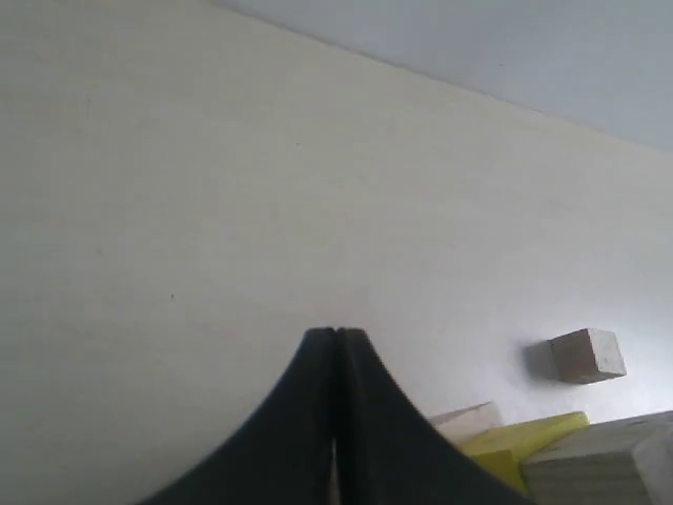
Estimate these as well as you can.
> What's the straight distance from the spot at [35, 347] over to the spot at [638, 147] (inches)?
34.4 inches
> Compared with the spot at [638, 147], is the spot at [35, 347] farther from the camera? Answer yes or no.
no
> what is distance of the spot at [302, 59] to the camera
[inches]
19.3 inches
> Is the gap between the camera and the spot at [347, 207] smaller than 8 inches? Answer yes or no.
no
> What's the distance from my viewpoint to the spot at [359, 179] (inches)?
18.1 inches
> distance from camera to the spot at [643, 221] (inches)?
28.3 inches
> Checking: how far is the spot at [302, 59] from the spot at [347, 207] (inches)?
6.2 inches
